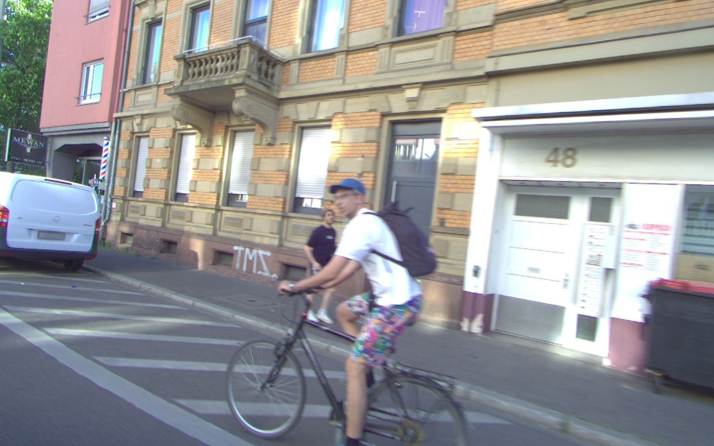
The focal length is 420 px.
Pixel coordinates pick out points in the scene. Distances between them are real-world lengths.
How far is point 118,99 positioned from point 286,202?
8.82 meters

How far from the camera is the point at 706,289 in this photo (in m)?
4.99

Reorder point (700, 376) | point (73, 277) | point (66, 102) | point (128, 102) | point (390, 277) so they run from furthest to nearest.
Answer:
point (66, 102), point (128, 102), point (73, 277), point (700, 376), point (390, 277)

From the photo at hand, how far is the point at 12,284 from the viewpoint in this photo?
7.25m

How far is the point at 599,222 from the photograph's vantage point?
6.82 meters

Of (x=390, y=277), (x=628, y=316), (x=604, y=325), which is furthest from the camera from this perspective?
(x=604, y=325)

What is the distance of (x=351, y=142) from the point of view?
29.6ft

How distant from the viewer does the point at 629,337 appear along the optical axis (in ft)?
19.7

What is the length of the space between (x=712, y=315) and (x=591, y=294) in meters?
1.90

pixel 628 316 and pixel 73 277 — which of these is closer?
pixel 628 316

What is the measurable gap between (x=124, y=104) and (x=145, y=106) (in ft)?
4.87

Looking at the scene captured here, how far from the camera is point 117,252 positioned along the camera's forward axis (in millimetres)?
13744

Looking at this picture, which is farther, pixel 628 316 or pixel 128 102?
pixel 128 102

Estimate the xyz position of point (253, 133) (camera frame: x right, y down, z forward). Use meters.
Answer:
(-2.74, -2.26, 11.17)

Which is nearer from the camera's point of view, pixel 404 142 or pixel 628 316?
pixel 628 316

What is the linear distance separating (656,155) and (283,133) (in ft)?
24.0

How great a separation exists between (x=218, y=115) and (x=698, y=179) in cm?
1037

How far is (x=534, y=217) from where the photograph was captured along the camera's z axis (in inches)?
289

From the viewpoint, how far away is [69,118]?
16233 mm

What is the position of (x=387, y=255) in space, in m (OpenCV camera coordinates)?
(0.18, 0.19, 2.56)

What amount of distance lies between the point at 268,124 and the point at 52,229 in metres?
4.90

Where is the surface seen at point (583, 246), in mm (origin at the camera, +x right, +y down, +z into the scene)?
(3629, 361, 6887)

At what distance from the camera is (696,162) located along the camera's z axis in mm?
5779
